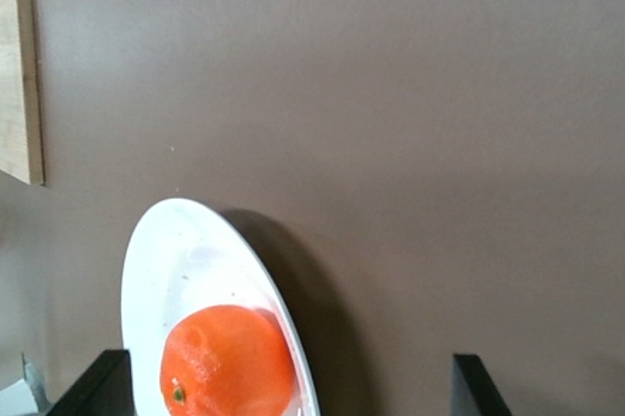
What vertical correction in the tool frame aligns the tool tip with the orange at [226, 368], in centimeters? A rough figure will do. 5 centimeters down.
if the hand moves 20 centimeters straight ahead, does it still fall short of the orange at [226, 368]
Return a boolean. False
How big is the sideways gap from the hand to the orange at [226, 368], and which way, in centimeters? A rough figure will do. 4 centimeters left.
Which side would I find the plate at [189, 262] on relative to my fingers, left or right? Left.
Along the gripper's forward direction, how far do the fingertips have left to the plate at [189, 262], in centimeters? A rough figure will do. 20 centimeters.
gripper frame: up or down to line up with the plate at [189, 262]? Down.
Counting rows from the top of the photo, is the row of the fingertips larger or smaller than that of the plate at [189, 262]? Larger.
